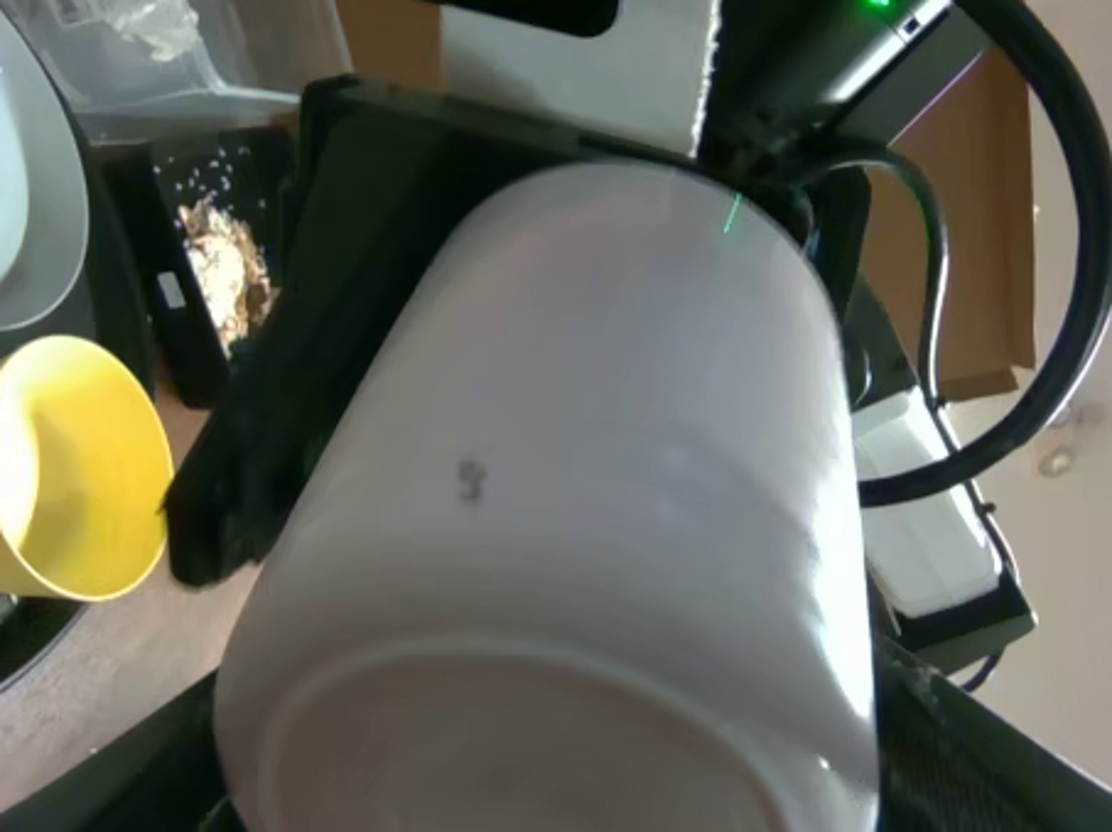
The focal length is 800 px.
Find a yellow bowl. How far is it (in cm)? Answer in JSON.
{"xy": [40, 467], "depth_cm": 38.4}
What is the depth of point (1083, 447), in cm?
255.2
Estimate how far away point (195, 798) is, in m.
0.070
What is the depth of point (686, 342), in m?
0.091
